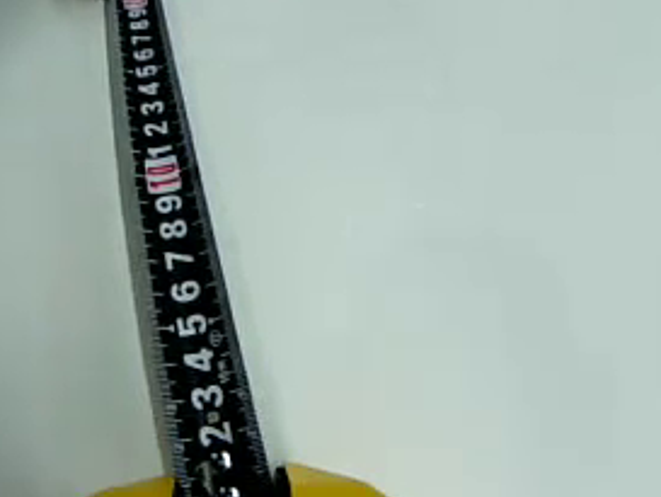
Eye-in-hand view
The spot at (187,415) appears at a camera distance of 12 centimeters.
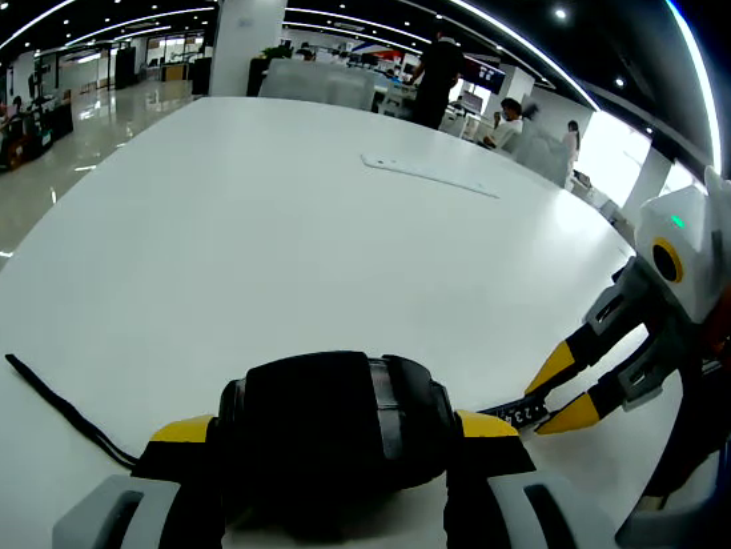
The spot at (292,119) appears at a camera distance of 59 centimeters.
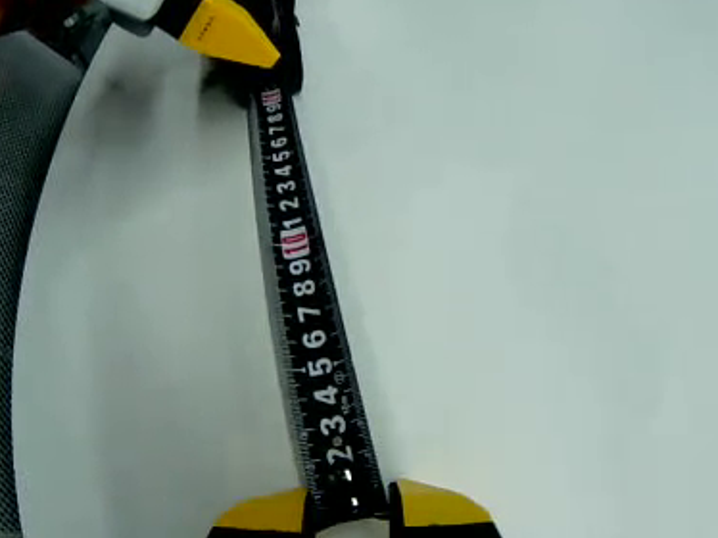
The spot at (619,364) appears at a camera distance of 14 centimeters.
